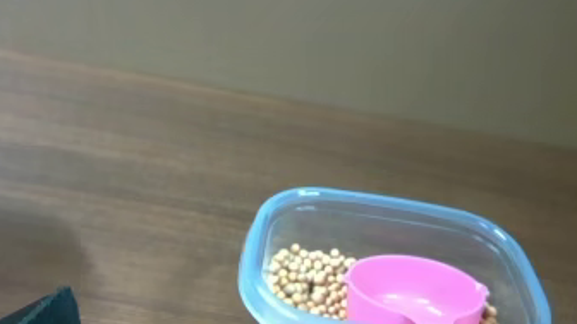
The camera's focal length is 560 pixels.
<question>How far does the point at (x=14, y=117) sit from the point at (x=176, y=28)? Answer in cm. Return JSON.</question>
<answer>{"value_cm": 18}</answer>
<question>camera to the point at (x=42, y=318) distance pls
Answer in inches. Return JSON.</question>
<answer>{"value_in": 4}</answer>
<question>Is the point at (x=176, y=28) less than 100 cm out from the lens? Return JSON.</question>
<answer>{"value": true}</answer>
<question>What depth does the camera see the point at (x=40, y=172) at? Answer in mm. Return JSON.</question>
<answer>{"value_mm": 446}</answer>
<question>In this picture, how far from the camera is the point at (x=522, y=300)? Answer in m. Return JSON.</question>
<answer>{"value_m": 0.30}</answer>
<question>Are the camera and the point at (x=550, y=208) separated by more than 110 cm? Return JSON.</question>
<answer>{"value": false}</answer>
